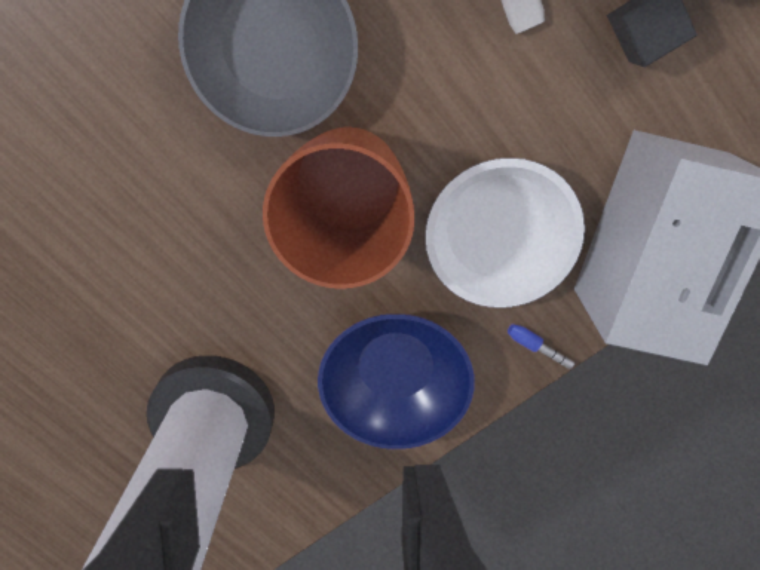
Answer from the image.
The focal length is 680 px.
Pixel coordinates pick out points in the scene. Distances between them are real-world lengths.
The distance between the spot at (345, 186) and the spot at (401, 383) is 15.1 centimetres.
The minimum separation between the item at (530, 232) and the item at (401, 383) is 2.3 centimetres.
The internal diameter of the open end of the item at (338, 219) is 7.5 centimetres.
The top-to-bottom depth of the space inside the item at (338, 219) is 7.5 centimetres.
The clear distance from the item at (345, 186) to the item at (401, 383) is 4.9 centimetres.
